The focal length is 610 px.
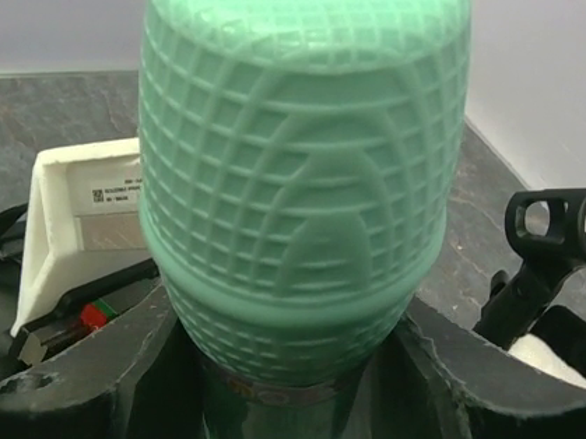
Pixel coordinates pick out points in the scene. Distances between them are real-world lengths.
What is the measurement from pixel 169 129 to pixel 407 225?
0.032 metres

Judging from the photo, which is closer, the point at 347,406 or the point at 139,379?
the point at 139,379

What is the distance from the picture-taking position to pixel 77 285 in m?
0.160

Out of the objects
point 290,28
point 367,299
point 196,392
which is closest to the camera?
point 290,28

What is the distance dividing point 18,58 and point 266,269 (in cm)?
69.5

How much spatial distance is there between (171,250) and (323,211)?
0.023 m

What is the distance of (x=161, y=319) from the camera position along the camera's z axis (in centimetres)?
10.2

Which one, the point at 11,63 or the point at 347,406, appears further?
the point at 11,63

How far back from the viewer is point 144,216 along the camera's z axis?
8.6 centimetres

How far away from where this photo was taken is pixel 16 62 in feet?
2.205

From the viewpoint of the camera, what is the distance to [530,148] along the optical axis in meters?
0.721

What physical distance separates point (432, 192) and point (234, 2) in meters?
0.034

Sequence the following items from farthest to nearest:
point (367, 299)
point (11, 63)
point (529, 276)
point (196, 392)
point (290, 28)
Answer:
point (11, 63), point (529, 276), point (196, 392), point (367, 299), point (290, 28)

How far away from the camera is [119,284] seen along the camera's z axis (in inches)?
6.51

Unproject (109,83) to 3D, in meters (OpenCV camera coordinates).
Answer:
(-0.181, -0.135, 0.594)

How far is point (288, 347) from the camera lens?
8.5 centimetres

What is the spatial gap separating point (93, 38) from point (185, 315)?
2.214 ft

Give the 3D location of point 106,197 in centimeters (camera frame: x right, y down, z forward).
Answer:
(-4.6, -0.5, 14.9)

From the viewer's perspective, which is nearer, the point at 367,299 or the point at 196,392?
the point at 367,299

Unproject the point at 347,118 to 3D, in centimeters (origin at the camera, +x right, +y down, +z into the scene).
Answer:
(0.6, -1.1, 6.3)

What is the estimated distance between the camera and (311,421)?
10.7 centimetres

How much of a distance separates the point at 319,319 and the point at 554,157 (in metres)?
0.688

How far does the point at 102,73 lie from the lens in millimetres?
602
